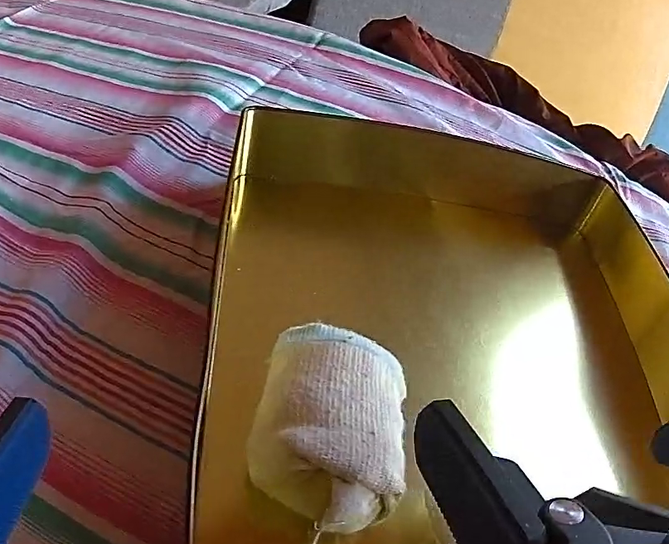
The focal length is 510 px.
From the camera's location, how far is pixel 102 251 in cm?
25.3

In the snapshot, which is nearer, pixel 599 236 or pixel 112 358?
pixel 112 358

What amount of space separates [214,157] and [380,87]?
0.209m

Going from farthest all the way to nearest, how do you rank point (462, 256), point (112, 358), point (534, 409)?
point (462, 256) > point (534, 409) > point (112, 358)

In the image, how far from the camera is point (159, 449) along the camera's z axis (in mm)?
190

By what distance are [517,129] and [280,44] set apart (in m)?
0.260

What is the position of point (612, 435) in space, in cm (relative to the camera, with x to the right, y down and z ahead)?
(16.7, 9.4, 25.6)

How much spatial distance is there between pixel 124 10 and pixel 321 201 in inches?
15.03

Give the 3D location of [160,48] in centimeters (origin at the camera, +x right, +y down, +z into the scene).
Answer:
(-16.2, -22.0, 44.1)

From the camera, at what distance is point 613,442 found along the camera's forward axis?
9.95 inches

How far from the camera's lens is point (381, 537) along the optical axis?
7.50 inches

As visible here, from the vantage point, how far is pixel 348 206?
0.331 meters

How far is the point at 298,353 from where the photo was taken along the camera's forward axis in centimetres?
19.2

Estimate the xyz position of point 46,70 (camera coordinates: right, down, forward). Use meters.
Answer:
(-0.252, -0.184, 0.377)

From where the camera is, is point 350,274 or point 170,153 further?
point 170,153

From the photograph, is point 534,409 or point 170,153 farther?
point 170,153

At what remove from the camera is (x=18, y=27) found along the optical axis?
42.9 centimetres

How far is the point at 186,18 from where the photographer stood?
1.658 ft

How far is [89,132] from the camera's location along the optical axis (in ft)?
1.062

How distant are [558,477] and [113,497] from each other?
0.211m

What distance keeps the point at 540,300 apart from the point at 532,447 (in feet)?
0.359

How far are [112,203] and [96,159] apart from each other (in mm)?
50

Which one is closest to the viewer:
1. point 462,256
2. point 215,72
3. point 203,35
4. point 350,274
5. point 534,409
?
point 534,409
